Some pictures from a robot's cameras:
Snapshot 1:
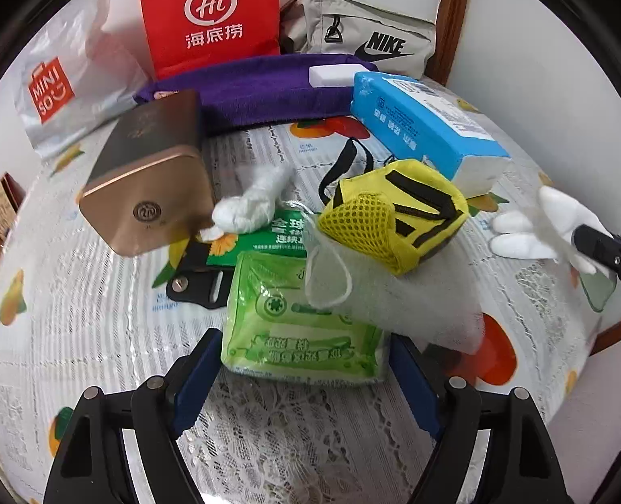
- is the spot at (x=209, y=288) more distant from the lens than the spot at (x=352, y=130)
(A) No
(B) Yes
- (A)
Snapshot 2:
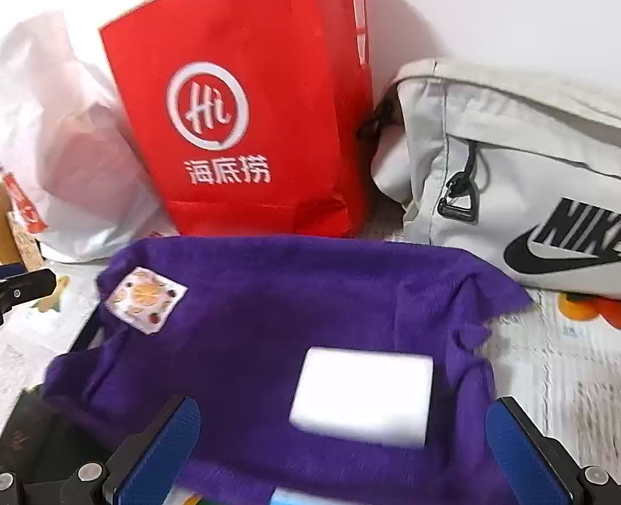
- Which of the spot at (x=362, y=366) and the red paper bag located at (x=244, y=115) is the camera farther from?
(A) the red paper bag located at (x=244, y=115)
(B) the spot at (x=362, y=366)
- (A)
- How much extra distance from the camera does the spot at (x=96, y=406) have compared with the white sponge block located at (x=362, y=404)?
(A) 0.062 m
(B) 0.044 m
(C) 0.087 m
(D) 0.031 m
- (A)
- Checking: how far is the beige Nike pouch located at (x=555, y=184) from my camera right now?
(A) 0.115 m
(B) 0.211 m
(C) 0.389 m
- (B)
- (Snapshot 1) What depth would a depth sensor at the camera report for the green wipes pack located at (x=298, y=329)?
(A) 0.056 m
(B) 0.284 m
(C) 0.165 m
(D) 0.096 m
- (D)
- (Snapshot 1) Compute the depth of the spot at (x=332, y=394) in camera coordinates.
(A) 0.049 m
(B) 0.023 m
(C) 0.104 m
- (C)
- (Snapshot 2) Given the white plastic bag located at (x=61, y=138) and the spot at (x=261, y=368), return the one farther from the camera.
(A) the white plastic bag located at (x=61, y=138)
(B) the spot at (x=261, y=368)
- (A)
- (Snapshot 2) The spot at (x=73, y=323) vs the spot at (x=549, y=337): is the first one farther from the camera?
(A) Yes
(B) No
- (A)
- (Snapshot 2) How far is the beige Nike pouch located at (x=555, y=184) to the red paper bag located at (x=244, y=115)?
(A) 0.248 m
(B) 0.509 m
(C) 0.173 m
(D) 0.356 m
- (A)
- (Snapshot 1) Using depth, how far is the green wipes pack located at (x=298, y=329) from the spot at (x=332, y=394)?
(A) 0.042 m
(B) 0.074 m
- (A)
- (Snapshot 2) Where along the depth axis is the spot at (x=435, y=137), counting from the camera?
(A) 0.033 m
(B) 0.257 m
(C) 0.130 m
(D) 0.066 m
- (B)
